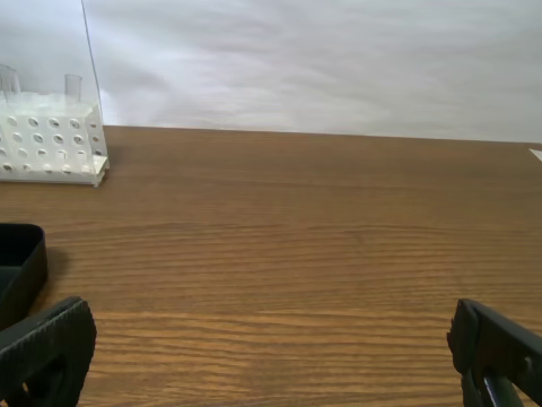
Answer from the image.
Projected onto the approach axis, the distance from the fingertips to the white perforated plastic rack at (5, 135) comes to 11.6 inches.
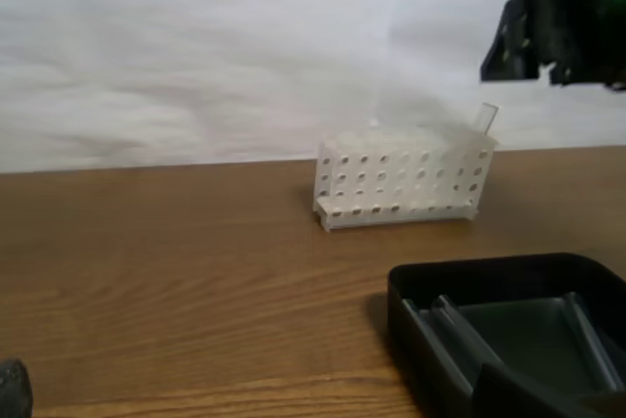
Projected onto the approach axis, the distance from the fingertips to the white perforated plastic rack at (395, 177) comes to 14.9 inches.
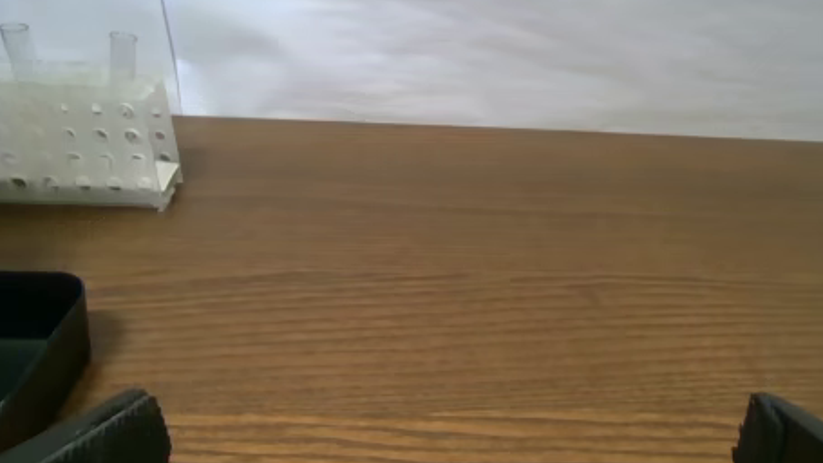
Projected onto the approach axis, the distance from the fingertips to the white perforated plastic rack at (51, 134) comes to 11.7 inches.
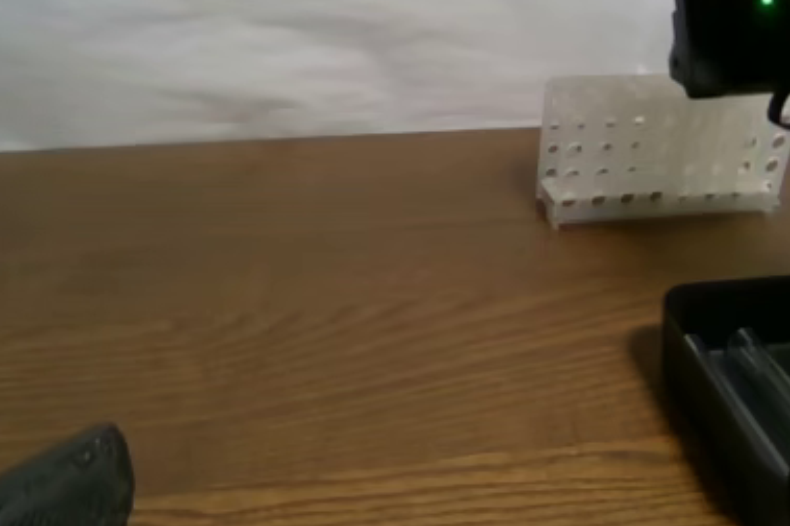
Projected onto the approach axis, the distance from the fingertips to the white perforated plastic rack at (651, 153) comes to 14.8 inches.
